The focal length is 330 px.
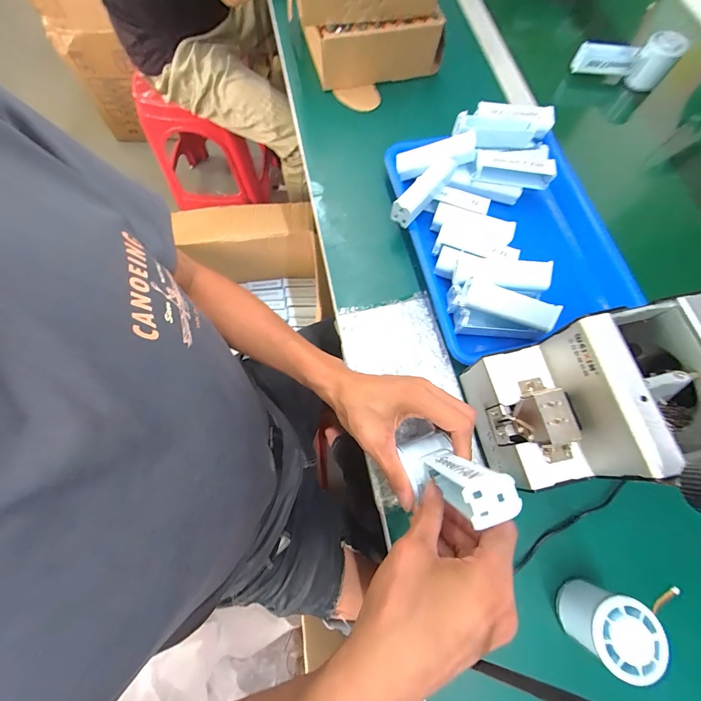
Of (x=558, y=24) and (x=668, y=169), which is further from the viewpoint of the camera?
(x=668, y=169)

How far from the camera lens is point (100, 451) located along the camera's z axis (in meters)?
0.171

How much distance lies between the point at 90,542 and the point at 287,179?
1005 mm

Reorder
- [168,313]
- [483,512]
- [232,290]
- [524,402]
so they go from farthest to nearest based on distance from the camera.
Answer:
1. [232,290]
2. [524,402]
3. [168,313]
4. [483,512]

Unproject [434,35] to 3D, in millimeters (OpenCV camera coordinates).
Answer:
(127, -475, 504)

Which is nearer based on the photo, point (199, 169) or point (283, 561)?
point (283, 561)

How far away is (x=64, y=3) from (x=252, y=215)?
38.05 inches

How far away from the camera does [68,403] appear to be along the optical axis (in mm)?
159

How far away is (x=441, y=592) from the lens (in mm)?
197

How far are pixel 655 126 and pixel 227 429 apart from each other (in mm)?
1108

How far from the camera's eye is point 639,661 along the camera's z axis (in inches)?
10.36

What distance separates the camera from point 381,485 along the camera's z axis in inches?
13.94

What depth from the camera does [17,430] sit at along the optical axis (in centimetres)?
14.2

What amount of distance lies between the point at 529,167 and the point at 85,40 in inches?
59.30

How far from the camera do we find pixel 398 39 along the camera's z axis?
1.625 ft

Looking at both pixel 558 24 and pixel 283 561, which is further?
pixel 558 24

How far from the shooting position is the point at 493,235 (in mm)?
422

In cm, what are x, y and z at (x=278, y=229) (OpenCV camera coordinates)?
(-18.0, -30.2, 83.4)

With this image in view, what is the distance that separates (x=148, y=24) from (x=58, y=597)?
3.300ft

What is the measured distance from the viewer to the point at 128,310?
20.7 centimetres

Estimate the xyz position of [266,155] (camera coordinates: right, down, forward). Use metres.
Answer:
(-0.335, -0.780, 1.338)

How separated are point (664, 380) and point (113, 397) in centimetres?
37.9

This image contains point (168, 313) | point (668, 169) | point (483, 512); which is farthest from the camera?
point (668, 169)
